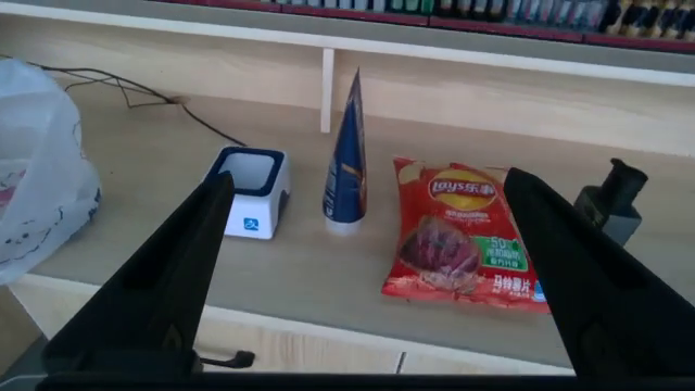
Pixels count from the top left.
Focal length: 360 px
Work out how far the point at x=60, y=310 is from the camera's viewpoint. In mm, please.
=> 411 mm
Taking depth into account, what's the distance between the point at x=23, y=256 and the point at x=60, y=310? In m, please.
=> 0.08 m
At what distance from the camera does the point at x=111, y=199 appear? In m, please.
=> 0.47 m
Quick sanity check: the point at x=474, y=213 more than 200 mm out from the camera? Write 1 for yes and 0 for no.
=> 1
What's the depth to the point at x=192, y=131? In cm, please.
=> 61 cm
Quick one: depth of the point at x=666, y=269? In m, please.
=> 0.43 m
